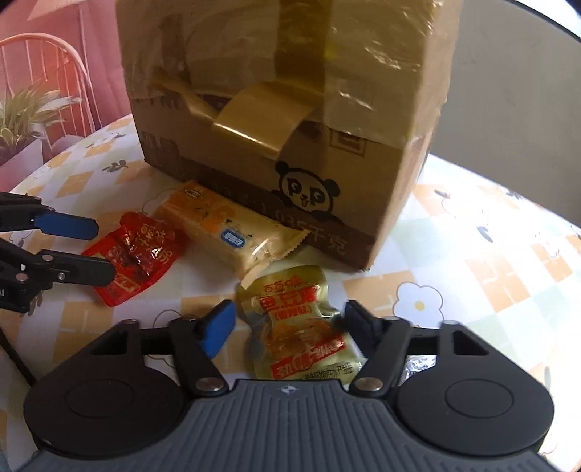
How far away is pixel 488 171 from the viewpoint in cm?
108.8

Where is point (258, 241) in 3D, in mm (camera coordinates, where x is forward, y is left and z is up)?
(172, 18, 0)

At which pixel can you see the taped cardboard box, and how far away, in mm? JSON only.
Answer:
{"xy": [290, 109], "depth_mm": 103}

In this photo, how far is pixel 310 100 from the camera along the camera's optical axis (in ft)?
0.387

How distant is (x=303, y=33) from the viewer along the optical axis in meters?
0.101

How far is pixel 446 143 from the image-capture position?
3.734ft

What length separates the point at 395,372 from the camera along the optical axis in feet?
0.203

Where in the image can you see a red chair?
[47, 72]

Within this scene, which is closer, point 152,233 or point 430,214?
point 152,233

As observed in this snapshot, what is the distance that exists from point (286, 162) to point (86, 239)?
0.180 meters

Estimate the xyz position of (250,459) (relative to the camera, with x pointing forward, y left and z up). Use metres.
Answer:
(0.035, 0.007, -0.038)

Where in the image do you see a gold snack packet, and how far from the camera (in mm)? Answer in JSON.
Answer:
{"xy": [301, 327], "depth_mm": 127}

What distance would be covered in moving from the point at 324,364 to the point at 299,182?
108mm

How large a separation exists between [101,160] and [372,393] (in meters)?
0.435

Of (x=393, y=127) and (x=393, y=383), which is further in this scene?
(x=393, y=127)

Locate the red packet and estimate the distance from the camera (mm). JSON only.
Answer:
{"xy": [138, 257], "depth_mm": 185}

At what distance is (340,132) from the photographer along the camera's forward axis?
129 mm

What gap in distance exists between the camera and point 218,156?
200 mm

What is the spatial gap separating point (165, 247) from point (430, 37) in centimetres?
21.1

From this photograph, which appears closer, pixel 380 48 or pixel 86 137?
pixel 380 48

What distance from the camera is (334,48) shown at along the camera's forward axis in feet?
0.325
